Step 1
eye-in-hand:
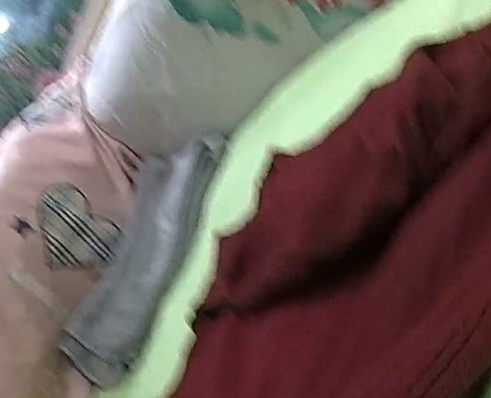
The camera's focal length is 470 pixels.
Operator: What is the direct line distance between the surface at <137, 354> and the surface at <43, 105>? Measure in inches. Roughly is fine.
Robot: 29
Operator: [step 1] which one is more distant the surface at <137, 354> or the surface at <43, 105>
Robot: surface at <43, 105>
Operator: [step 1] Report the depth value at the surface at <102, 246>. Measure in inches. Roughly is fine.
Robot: 39
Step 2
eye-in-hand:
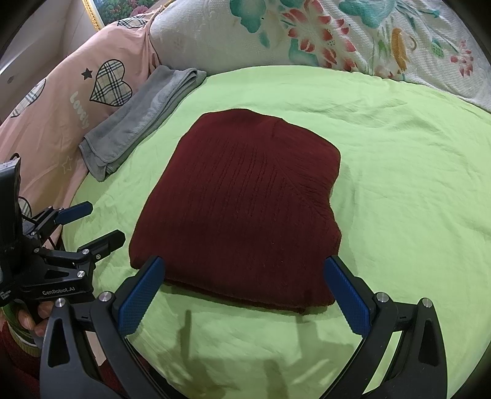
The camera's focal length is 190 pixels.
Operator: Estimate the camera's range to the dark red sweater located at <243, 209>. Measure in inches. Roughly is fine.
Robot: 7
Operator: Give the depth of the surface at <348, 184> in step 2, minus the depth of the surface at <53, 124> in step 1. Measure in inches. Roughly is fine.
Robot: -33
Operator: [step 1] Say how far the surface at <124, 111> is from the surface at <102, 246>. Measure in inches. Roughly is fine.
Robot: 12
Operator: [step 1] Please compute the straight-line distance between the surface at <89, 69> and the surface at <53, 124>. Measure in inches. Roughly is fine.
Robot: 6
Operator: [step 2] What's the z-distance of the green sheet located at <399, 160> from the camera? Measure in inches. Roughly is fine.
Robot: 8
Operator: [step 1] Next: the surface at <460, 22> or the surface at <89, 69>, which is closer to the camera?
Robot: surface at <460, 22>
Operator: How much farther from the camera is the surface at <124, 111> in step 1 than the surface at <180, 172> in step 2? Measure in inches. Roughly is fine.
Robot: 31
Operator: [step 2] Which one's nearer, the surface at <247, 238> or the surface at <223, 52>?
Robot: surface at <247, 238>
